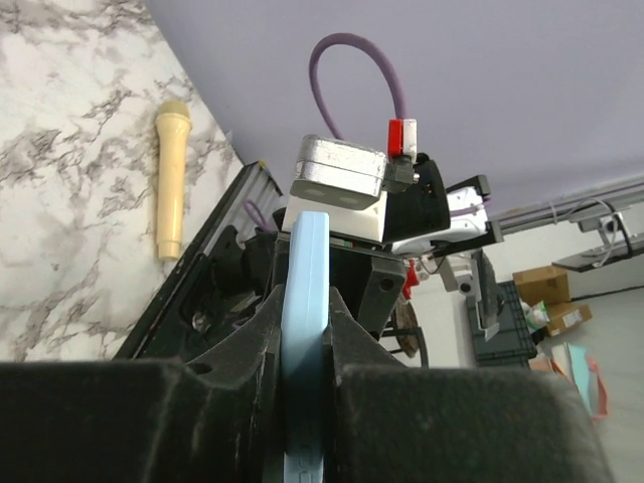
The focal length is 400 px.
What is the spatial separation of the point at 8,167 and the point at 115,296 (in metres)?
0.162

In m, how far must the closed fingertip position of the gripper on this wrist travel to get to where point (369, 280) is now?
0.071

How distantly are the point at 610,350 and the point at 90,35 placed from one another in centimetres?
278.6

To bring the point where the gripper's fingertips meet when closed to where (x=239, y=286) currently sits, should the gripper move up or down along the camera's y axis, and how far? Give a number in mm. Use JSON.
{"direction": "down", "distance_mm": 39}

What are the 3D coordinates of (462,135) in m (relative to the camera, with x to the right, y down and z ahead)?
(0.249, -0.200, 0.709)

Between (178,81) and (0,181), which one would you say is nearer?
(0,181)

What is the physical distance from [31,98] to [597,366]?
2.597 m

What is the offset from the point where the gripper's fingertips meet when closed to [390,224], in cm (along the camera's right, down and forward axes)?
(5.6, -3.5, 14.7)

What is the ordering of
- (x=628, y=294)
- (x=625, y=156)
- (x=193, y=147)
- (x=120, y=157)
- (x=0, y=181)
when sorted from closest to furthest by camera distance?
(x=0, y=181), (x=120, y=157), (x=193, y=147), (x=625, y=156), (x=628, y=294)

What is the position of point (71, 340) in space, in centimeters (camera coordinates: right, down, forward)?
(-24.8, 9.3, 38.3)

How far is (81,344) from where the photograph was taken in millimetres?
390

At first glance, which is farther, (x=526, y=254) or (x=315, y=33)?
(x=526, y=254)

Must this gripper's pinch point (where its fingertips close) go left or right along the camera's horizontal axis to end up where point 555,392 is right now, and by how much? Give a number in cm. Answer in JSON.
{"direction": "right", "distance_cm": 2.6}

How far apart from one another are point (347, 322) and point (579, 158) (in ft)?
2.521

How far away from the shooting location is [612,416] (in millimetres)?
2020

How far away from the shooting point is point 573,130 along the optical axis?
66.9 centimetres

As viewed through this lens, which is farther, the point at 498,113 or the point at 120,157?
the point at 498,113

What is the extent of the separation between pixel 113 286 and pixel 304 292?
40.3cm

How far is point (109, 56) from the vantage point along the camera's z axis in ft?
1.691

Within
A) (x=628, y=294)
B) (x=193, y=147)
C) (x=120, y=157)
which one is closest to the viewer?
(x=120, y=157)

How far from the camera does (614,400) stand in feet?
6.782

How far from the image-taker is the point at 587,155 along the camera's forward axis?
694 millimetres

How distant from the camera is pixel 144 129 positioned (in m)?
0.542

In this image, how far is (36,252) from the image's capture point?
0.374m

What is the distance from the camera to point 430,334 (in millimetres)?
2727

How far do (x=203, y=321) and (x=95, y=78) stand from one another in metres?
0.340

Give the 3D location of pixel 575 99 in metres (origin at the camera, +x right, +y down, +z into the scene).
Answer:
(0.408, -0.240, 0.635)
